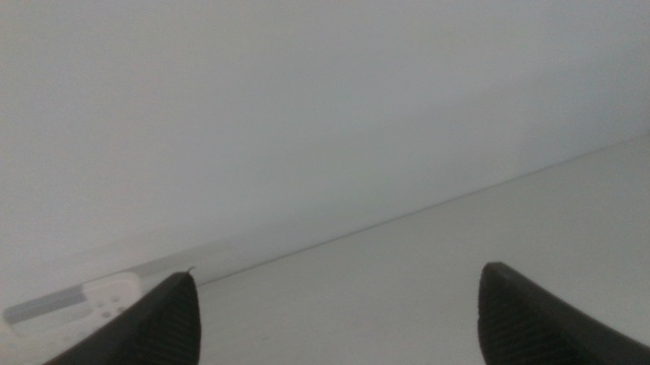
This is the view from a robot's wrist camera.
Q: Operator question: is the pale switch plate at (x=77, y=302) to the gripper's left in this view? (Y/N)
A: Y
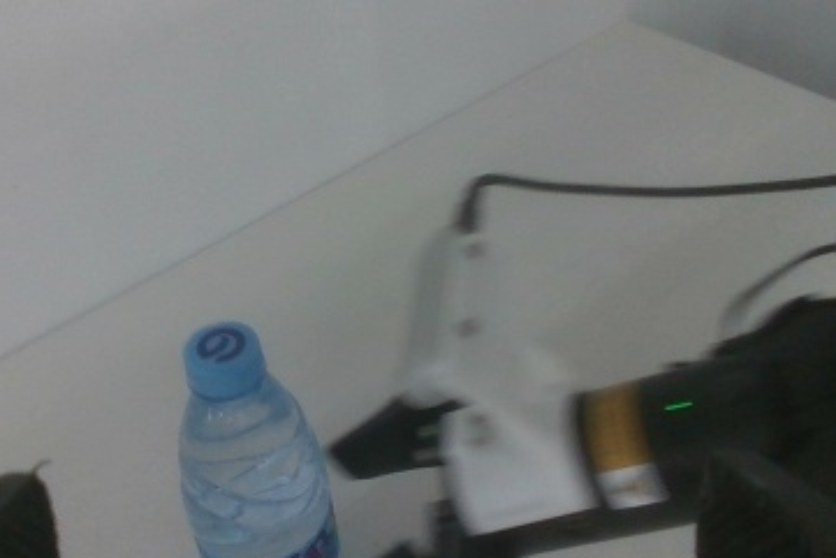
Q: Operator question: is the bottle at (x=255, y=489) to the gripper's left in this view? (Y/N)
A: Y
